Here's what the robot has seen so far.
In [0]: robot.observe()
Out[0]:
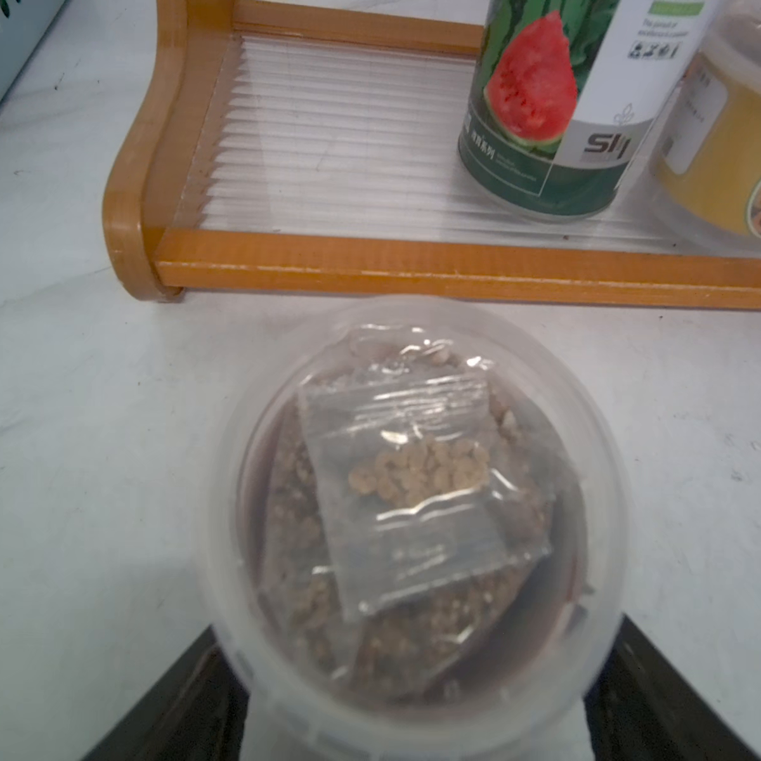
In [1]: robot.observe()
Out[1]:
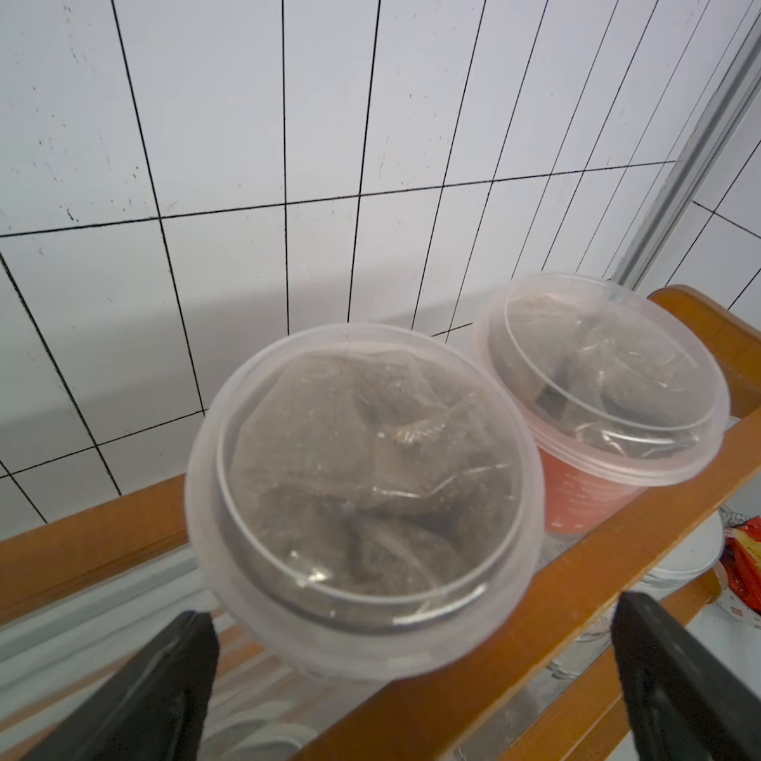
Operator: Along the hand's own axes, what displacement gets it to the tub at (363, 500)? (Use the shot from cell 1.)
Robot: 0.4 centimetres to the left, 2.8 centimetres up, 0.5 centimetres forward.
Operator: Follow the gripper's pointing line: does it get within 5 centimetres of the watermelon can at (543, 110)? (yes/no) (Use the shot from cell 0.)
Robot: No.
